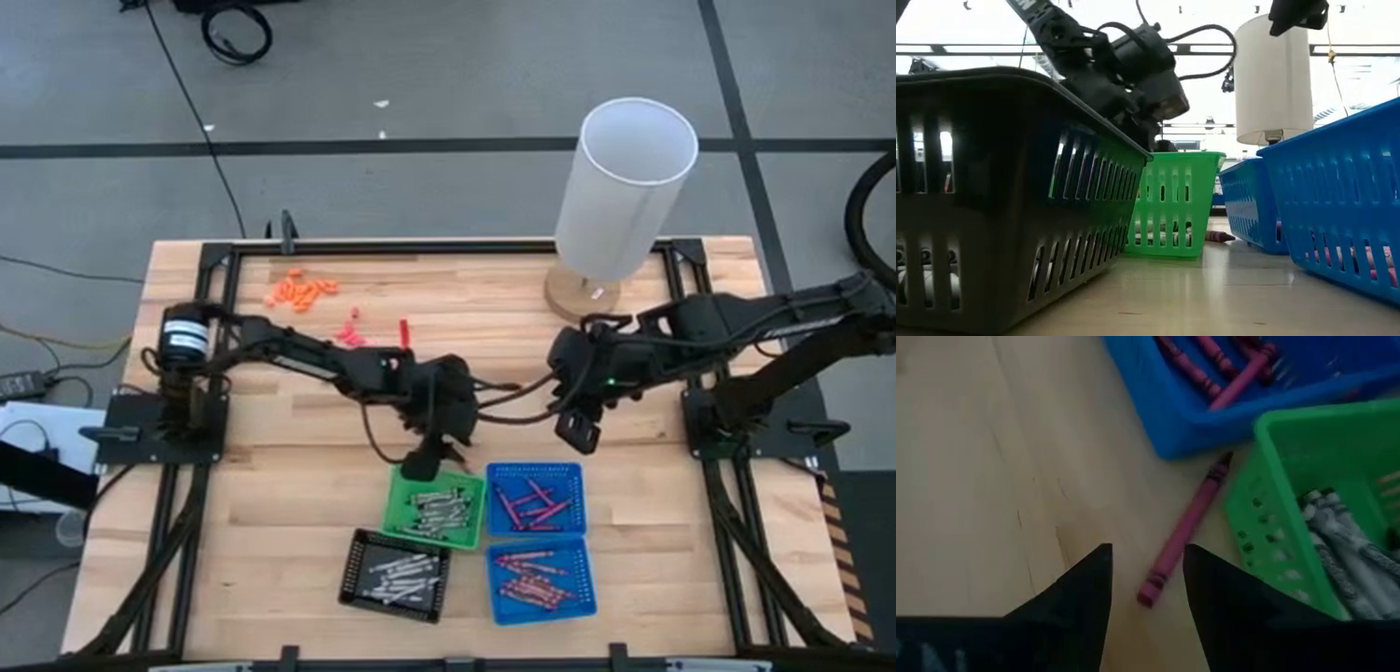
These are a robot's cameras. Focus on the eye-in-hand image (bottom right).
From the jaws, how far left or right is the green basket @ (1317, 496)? The sideways correction needed to align the end effector with the green basket @ (1317, 496) is 8.8 cm right.
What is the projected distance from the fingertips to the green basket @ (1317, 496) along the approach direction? Along the tool axis, the green basket @ (1317, 496) sits beyond the tool tip by 4.9 cm.
